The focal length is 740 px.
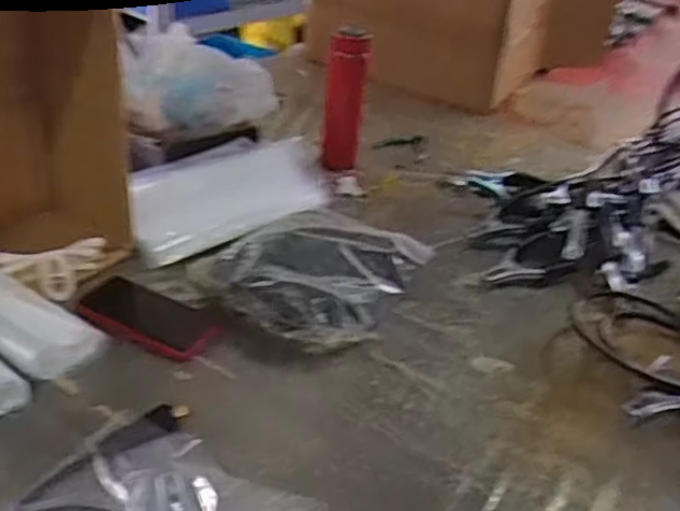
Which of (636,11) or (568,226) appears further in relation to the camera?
(636,11)

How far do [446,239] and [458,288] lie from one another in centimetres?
15.0

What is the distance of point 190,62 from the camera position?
117.9cm

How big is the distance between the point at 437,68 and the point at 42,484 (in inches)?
48.99

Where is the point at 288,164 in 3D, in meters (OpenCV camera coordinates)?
(-0.080, -0.141, 1.148)

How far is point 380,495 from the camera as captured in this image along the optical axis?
2.293ft

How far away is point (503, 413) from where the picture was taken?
2.680 ft

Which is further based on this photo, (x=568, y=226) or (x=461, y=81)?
(x=461, y=81)

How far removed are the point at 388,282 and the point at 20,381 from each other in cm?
44.3

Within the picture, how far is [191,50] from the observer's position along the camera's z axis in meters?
1.175

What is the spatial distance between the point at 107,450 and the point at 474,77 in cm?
117.2

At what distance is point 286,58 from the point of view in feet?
5.824

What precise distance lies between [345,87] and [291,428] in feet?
2.163

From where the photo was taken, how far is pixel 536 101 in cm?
189.1

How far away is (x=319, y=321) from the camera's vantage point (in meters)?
0.870

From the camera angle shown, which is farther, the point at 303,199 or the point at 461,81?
the point at 461,81

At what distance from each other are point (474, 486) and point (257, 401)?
0.234 metres

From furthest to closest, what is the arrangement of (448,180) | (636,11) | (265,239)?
(636,11) → (448,180) → (265,239)

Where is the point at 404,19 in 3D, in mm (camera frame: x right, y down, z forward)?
(140, -513, 1614)

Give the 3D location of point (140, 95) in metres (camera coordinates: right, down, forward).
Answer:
(-0.331, -0.265, 1.229)

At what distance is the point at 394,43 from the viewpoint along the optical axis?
5.460ft

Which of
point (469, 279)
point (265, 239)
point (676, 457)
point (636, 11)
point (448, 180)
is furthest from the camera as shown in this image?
point (636, 11)

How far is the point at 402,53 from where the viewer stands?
1.662 meters
